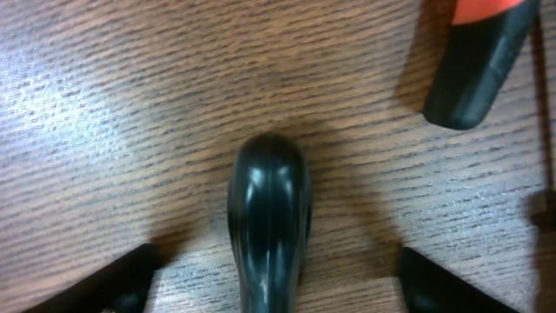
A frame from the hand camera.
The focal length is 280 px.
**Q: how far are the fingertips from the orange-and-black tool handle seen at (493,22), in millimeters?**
Estimated at 87mm.

